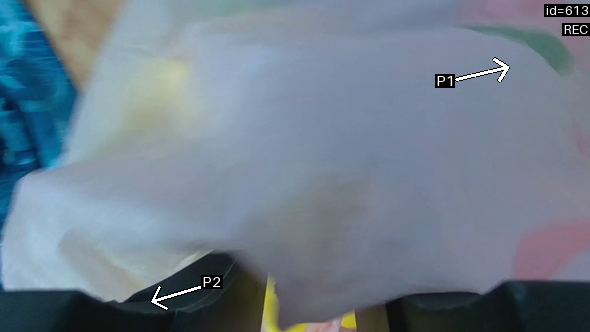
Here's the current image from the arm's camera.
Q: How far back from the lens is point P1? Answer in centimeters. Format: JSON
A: {"value_cm": 17.5}
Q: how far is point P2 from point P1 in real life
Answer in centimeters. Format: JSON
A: {"value_cm": 18.1}
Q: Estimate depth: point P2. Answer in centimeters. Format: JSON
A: {"value_cm": 6.7}
